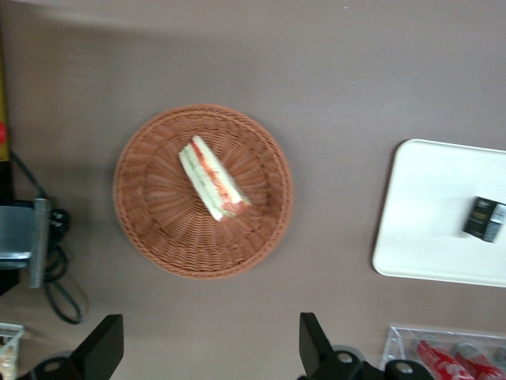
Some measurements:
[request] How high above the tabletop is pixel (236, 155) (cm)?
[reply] It's 1.9 cm up.
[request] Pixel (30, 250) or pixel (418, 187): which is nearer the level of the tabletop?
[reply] Pixel (418, 187) is lower.
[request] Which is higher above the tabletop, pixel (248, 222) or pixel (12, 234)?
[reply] It's pixel (12, 234).
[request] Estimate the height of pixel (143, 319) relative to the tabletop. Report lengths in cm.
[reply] Its height is 0.0 cm.
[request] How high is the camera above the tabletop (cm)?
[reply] The camera is at 55.4 cm.
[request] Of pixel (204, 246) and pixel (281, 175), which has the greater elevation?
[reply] It's pixel (281, 175).
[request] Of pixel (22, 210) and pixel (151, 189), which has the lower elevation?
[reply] Pixel (151, 189) is lower.
